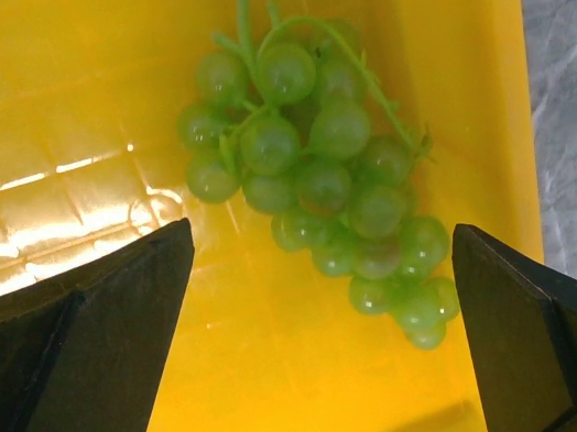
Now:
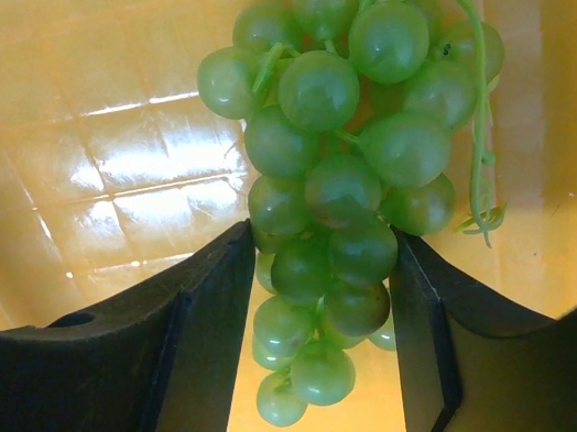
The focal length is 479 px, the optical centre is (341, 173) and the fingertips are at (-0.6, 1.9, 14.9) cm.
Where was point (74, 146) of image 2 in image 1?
out of view
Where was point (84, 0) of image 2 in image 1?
out of view
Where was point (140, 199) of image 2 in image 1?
[54, 258]
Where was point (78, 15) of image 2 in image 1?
out of view
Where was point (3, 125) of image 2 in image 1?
out of view
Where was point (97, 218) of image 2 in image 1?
[12, 283]
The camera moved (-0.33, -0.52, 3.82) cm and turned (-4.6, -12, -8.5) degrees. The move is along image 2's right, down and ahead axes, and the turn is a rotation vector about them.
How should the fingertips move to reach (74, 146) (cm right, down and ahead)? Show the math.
Match in image 1: out of view, so can't triangulate
Depth ≈ 15.3 cm
Right of the camera = (x - centre x) · depth / focal length = (74 - 341) · 15.3 / 479 = -8.5 cm
Down from the camera = (y - centre y) · depth / focal length = (146 - 173) · 15.3 / 479 = -0.9 cm
Offset = (right, down, depth) - fingertips = (-8.5, -0.9, 15.3) - (-0.6, 1.9, 14.9) = (-7.9, -2.8, 0.4) cm
Is that point where the fingertips would close? no
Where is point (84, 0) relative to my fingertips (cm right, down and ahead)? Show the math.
Match in image 1: out of view, so can't triangulate
Depth ≈ 13.4 cm
Right of the camera = (x - centre x) · depth / focal length = (84 - 341) · 13.4 / 479 = -7.2 cm
Down from the camera = (y - centre y) · depth / focal length = (0 - 173) · 13.4 / 479 = -4.8 cm
Offset = (right, down, depth) - fingertips = (-7.2, -4.8, 13.4) - (-0.6, 1.9, 14.9) = (-6.6, -6.7, -1.5) cm
Is that point where the fingertips would close? no
